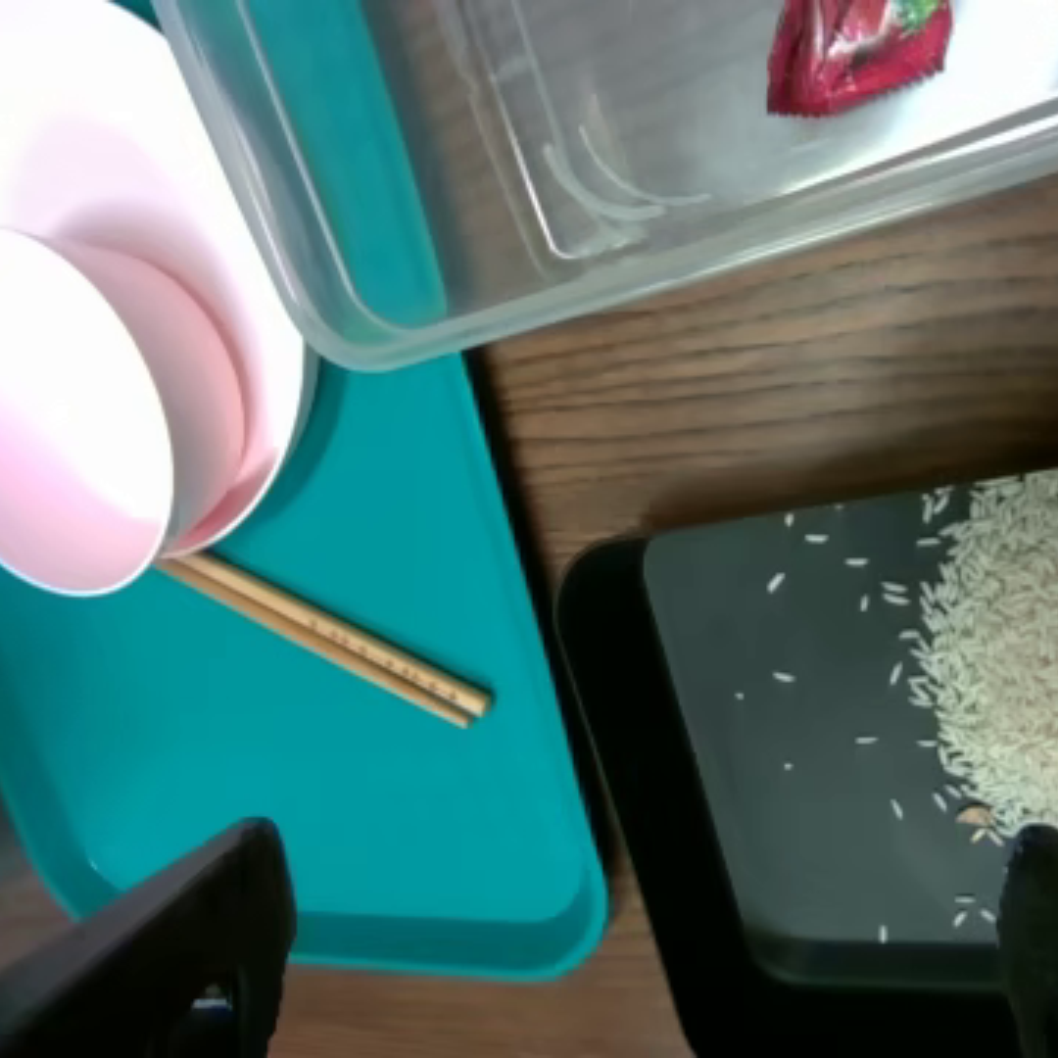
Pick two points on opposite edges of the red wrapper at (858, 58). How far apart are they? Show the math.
Physical size ≈ 3.9 cm
Edges: (771, 58), (941, 58)
Size in pixels = 941 − 771 = 170 px
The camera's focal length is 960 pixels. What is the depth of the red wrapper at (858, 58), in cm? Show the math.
Distance = focal length × physical size / size in pixels = 960 × 3.9 / 170 = 22.0 cm
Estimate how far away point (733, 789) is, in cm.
30.7
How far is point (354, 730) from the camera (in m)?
0.363
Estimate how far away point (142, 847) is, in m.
0.437
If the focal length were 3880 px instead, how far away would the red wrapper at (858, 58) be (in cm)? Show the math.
Distance = focal length × physical size / size in pixels = 3880 × 3.9 / 170 = 89.0 cm
